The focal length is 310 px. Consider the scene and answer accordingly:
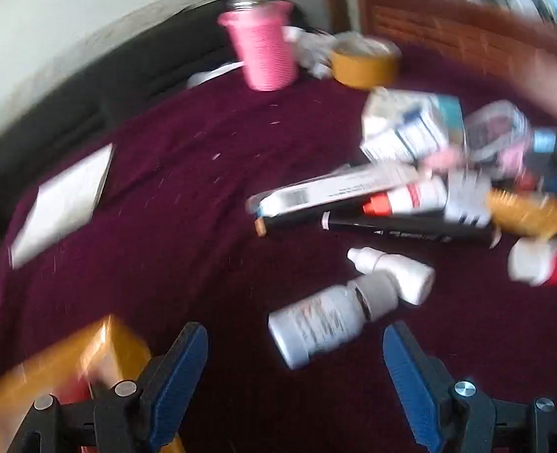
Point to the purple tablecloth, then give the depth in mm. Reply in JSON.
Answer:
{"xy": [202, 222], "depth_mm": 291}

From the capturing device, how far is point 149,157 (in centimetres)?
40.5

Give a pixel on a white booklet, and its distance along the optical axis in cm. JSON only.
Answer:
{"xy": [62, 207], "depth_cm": 38.3}

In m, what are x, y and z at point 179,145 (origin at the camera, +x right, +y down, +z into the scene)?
(-0.139, -0.115, 0.404)

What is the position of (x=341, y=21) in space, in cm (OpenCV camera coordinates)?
(32.3, -112.5, 136.5)

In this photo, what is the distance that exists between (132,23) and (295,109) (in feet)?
4.40

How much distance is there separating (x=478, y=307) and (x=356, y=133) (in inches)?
9.14

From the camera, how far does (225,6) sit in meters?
1.15

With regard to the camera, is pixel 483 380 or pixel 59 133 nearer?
pixel 483 380

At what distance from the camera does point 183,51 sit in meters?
1.16

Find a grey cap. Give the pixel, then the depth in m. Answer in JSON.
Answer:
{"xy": [379, 293], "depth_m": 0.177}

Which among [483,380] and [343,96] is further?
[343,96]

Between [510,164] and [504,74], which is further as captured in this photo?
[504,74]

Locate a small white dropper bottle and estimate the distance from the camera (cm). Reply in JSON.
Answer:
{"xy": [390, 269], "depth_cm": 19.1}

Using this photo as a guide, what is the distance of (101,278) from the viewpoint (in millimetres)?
275

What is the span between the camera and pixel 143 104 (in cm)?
116.9

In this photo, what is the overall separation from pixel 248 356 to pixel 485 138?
28.8cm

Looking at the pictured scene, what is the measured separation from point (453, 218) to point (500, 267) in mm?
56

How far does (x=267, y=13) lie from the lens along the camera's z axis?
0.36 meters

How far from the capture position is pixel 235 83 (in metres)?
0.51

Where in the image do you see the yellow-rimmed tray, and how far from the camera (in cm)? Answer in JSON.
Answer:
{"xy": [127, 360], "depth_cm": 17.2}

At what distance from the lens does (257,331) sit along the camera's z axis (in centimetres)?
20.6
